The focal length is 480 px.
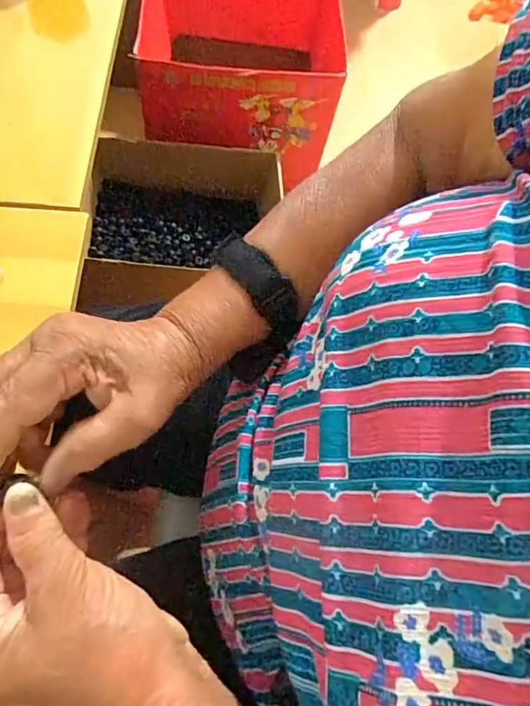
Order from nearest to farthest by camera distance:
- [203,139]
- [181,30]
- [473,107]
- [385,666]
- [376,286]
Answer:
[385,666] → [376,286] → [473,107] → [203,139] → [181,30]

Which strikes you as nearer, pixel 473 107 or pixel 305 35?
pixel 473 107

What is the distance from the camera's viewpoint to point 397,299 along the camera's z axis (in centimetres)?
20.1

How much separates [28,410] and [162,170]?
740 millimetres

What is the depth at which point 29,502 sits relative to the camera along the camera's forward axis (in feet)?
0.745

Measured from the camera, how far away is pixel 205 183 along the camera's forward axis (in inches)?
35.00

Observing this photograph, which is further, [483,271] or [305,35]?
[305,35]

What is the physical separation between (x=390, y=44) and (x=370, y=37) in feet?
0.334

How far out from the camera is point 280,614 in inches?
9.23

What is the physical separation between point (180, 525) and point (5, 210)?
0.332 metres

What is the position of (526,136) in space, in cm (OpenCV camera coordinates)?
(10.8, -9.1, 20.2)

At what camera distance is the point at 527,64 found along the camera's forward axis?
0.201m

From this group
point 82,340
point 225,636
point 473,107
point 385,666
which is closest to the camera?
point 385,666

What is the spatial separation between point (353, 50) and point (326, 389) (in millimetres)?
1556

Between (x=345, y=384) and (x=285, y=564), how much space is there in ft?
0.307

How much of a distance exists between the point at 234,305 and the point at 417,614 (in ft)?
0.586

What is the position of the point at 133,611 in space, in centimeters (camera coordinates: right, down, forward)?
(-5.8, 11.3, 21.6)

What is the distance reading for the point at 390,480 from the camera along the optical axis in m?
0.184

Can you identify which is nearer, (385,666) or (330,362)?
(385,666)

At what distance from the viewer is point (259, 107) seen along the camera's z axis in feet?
2.763

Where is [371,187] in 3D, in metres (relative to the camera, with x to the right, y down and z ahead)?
(0.064, -0.100, 0.288)

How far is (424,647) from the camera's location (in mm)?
166

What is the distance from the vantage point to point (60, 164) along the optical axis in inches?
40.36
